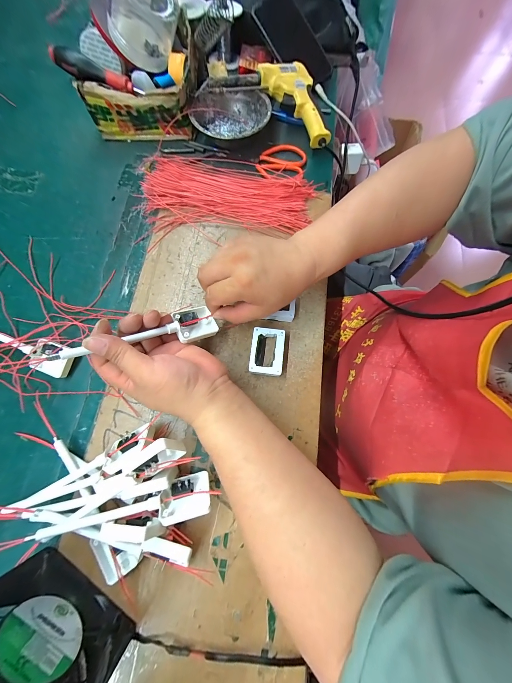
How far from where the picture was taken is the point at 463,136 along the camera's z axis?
23.8 cm

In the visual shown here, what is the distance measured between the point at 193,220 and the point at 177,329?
192 mm

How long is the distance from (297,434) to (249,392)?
0.07 m

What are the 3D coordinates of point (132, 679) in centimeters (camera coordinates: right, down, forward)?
(-11.4, 31.2, 22.3)

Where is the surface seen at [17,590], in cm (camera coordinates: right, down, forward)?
(-20.7, 21.6, 20.9)

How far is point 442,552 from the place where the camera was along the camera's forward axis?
7.51 inches

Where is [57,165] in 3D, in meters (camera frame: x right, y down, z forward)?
(-0.328, -0.290, 0.398)

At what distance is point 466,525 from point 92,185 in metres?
0.60

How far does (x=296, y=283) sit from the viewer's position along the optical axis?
25.7 centimetres

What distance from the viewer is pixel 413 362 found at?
0.28 meters

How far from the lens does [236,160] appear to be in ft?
1.29

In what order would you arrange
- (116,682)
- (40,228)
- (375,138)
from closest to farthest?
(116,682) < (40,228) < (375,138)

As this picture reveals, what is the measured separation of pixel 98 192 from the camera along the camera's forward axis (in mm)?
381

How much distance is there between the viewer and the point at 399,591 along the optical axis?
0.558ft

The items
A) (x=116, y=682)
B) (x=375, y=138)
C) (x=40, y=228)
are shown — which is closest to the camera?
(x=116, y=682)

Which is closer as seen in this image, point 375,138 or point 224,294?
point 224,294

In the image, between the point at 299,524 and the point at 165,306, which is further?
the point at 165,306

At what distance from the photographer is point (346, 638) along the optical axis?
6.48 inches

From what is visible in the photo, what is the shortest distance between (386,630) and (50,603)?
26.4 centimetres

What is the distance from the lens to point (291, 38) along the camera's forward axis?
0.41 m

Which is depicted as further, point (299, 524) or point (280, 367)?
point (280, 367)

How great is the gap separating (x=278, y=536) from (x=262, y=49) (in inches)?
28.23

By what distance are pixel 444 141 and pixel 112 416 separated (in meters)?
0.47
